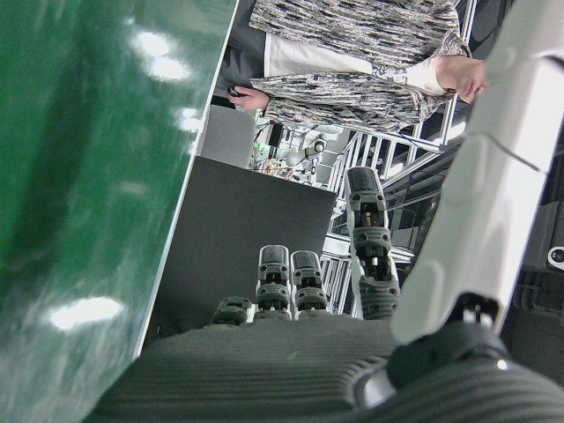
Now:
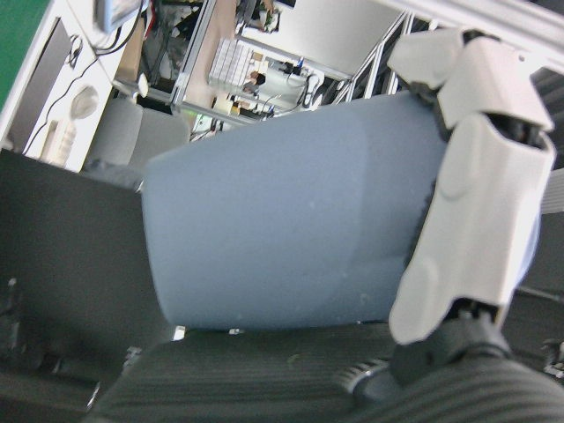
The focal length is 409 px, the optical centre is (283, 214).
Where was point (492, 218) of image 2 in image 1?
moved
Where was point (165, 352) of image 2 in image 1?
on the gripper
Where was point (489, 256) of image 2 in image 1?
moved
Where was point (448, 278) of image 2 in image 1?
moved
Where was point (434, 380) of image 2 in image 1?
on the gripper
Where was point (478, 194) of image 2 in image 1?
moved
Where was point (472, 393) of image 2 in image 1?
on the gripper
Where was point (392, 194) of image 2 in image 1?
out of view
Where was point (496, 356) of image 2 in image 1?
on the gripper
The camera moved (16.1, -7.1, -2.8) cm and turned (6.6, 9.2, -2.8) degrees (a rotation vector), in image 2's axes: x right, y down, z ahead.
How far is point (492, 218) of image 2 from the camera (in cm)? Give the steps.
Same point in image 1: it moved, so can't triangulate
Depth: about 7.0 cm
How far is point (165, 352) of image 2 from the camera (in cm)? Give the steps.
Same point in image 1: it moves with the camera, so can't triangulate
Depth: about 9.6 cm
